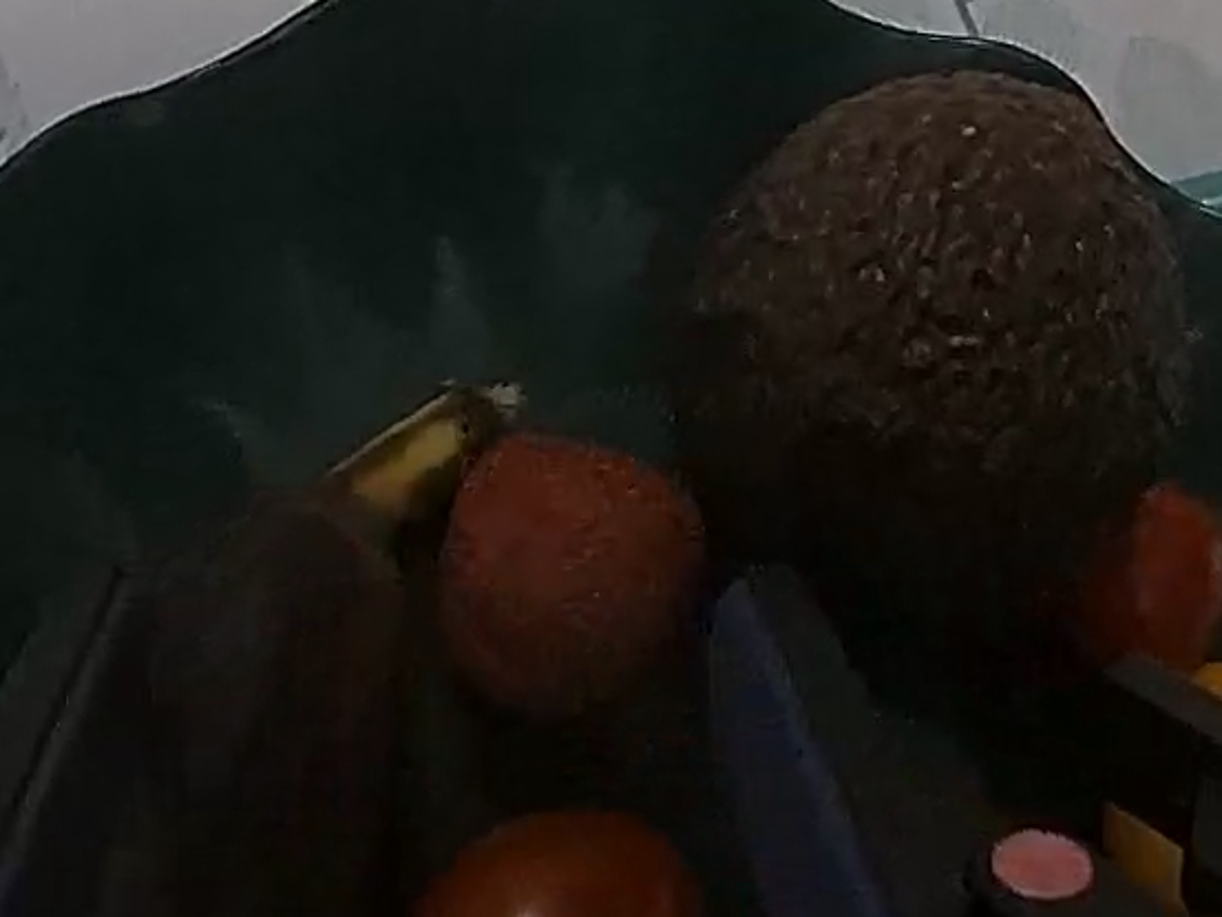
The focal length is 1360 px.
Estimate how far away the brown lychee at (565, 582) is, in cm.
14.4
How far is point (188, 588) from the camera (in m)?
0.139
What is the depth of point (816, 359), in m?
0.129
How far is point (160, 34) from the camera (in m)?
0.191
